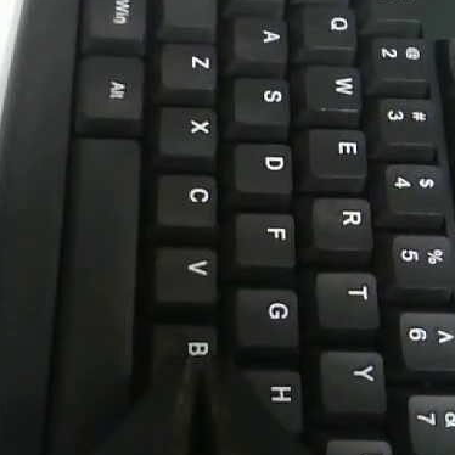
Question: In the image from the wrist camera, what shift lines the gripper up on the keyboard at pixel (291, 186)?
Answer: Right by 2.4 cm; up by 3.9 cm.

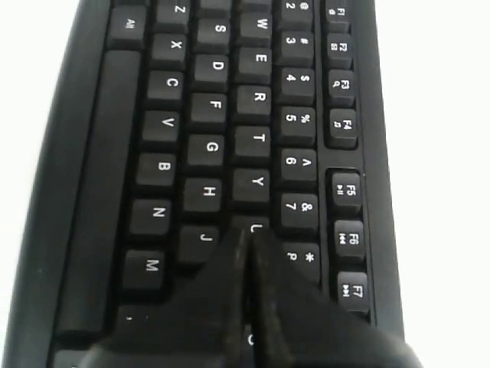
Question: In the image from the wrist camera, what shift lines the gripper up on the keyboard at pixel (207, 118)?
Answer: Left by 1.7 cm; up by 3.8 cm.

